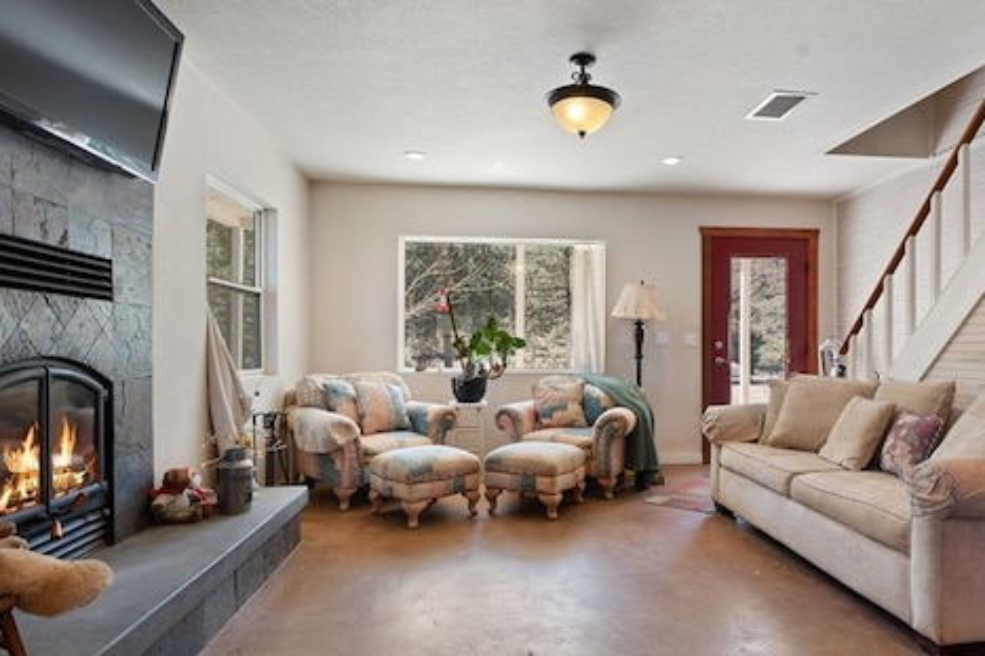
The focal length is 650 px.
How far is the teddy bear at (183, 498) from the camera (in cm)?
277.3
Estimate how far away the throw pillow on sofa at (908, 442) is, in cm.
297.5
